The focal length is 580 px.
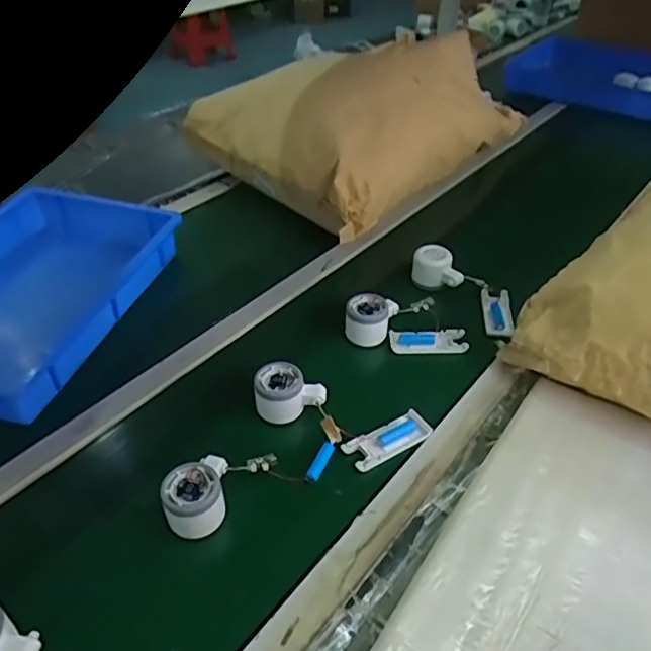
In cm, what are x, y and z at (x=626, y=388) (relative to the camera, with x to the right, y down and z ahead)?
(33.8, 7.1, 65.6)

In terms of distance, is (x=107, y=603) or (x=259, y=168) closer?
(x=107, y=603)

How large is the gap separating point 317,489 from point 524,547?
21.3 centimetres

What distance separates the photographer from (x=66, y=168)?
119.6 cm

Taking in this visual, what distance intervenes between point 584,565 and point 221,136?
90.7cm

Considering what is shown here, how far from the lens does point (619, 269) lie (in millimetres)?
666

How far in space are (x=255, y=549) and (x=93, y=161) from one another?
0.964m

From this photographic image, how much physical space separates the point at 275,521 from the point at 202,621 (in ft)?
0.871

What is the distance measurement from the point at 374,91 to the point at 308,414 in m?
0.611

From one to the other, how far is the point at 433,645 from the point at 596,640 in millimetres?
145

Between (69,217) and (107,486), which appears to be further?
(69,217)

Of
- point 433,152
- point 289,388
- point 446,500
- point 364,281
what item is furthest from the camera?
point 433,152

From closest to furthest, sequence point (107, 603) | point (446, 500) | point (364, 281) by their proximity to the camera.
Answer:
point (446, 500)
point (107, 603)
point (364, 281)

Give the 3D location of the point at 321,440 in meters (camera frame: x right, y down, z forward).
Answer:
(-0.004, 0.138, 0.701)

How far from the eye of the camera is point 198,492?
0.576 meters

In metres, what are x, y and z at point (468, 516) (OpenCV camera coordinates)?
(0.145, 0.194, 0.592)

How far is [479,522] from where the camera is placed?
586 millimetres

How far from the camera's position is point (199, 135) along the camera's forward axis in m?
1.103

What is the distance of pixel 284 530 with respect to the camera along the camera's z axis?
0.608m

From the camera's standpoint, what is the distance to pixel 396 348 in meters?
0.803

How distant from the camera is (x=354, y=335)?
2.615 ft

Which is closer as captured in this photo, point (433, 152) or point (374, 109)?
point (374, 109)

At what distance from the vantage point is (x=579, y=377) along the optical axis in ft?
2.255
